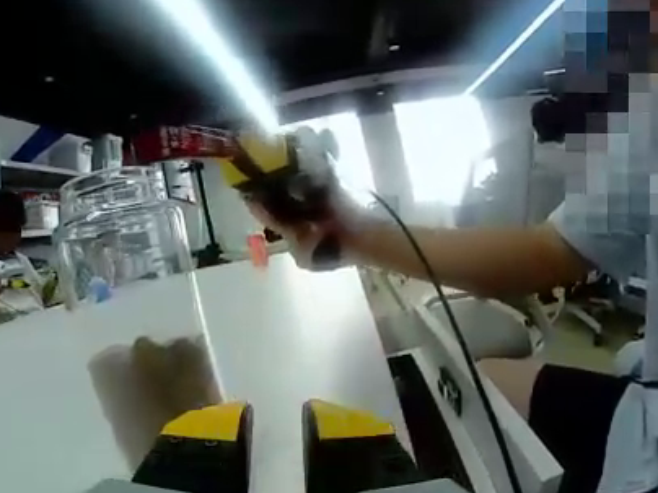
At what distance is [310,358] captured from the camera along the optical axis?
323 mm

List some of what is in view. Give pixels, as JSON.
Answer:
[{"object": "clear glass cup", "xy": [121, 233]}]

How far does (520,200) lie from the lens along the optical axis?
0.752 metres

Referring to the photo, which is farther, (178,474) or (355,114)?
(355,114)

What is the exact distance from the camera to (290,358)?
33.1 cm

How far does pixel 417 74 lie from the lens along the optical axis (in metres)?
4.097

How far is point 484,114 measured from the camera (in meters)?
4.892

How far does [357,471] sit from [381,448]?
0.012 m

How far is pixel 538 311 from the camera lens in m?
0.746

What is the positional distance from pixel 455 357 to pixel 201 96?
4.070 m

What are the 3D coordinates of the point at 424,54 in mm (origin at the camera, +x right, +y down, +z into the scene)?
(1238, -2348, 3664)

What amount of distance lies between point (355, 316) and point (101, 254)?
13.66 inches

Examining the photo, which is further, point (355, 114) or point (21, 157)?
point (355, 114)

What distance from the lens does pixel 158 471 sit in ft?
0.202

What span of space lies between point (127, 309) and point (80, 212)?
0.053 m

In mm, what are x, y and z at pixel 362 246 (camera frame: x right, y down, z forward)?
(36, 0, 366)

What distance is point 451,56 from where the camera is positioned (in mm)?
3718

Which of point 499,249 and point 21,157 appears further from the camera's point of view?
point 21,157
